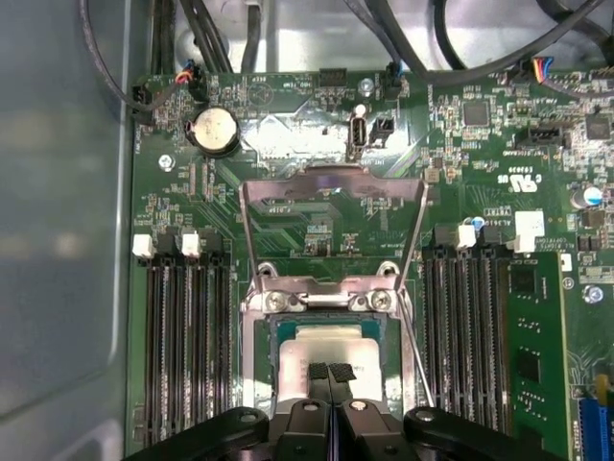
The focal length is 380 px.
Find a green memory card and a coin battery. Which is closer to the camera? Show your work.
Green memory card: pixel (531, 365), depth ≈ 14.9 cm
Coin battery: pixel (217, 128), depth ≈ 17.4 cm
Compare the depths: 14.9 < 17.4
Closer to the camera: green memory card
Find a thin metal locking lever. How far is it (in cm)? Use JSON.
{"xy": [414, 347], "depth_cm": 16.8}
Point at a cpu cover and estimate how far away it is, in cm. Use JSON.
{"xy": [332, 184], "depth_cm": 11.9}
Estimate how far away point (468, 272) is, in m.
0.170
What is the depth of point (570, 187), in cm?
17.6
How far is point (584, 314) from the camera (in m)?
0.171
